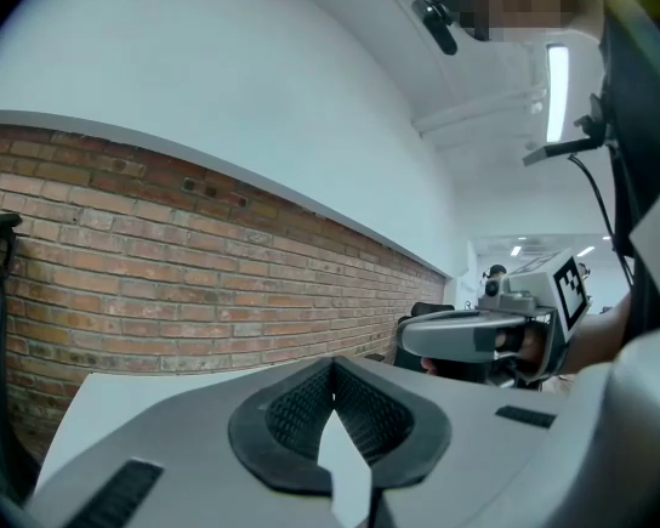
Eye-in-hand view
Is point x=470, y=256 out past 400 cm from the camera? No.
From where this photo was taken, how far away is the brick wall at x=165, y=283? Depth: 44 cm.
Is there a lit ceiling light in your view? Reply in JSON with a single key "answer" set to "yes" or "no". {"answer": "yes"}
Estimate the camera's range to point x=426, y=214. Estimated at 154 cm.
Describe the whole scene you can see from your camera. A gripper with dark, textured fingers fills the foreground, with a plain white surface just beyond it. On the right, a person's hand holds a grey device with a black-and-white square marker on it. Behind are a wall with bare brick below and smooth white above, and a bright room with ceiling lights.
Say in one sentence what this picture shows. It is a wide-angle view over a gripper's dark fingers, with a grey hand-held device on the right and a partly bare-brick wall behind.
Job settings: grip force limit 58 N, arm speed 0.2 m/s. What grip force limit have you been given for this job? The grip force limit is 58 N.
